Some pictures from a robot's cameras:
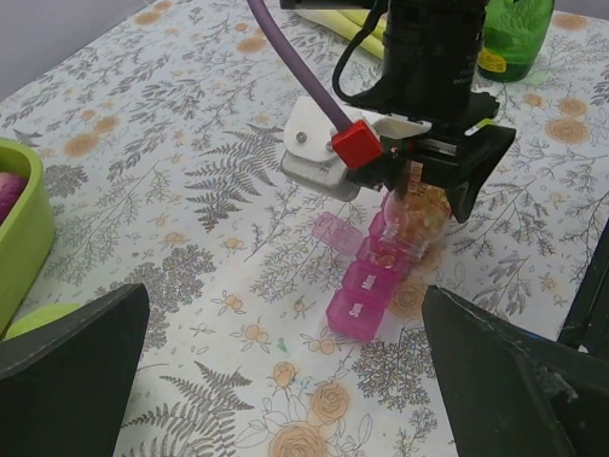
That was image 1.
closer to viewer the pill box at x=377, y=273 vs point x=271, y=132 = pill box at x=377, y=273
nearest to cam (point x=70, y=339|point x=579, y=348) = point x=70, y=339
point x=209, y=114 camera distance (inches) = 22.0
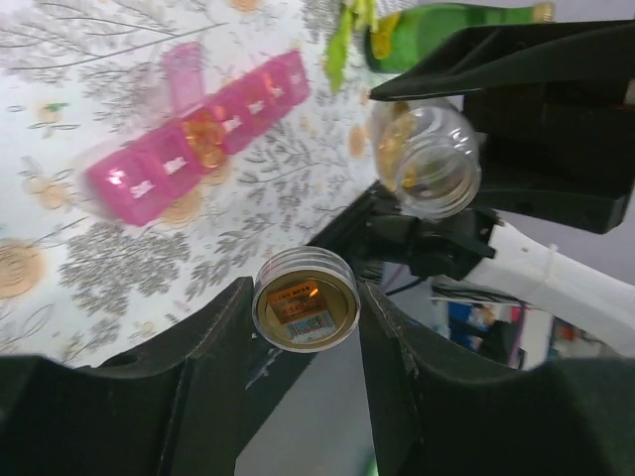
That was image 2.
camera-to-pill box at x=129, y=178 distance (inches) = 8.4
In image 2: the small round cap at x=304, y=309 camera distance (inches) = 5.5
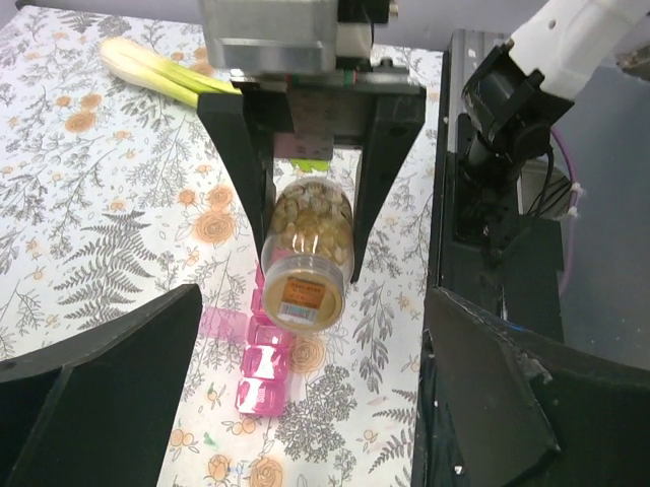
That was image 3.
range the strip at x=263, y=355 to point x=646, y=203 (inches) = 18.2
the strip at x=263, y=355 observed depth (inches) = 13.6
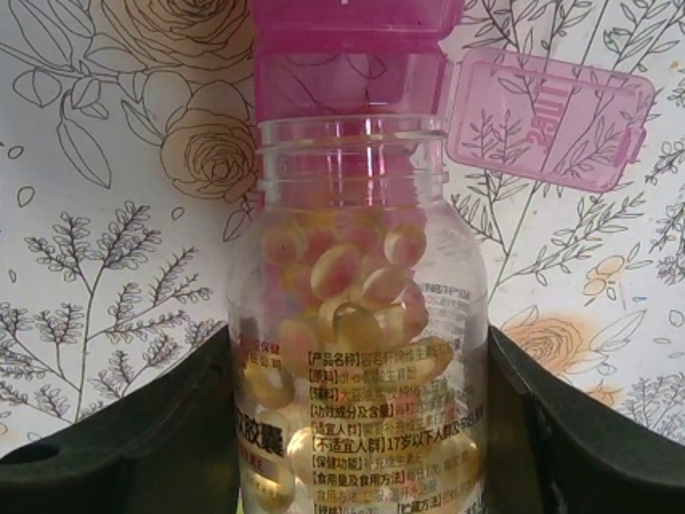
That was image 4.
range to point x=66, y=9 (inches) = 5.1
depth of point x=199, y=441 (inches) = 3.8
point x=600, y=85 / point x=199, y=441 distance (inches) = 5.1
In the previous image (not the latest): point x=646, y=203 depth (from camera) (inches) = 17.8
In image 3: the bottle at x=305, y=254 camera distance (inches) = 7.7
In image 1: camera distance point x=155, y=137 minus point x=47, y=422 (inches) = 17.9
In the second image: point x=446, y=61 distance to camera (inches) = 8.3
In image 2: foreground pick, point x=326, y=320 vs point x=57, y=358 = point x=326, y=320
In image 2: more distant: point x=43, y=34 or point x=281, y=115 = point x=281, y=115
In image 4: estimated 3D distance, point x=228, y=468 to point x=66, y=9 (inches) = 3.8
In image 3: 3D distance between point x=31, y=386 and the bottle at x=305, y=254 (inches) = 5.6
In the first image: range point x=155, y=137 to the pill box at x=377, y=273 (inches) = 12.5
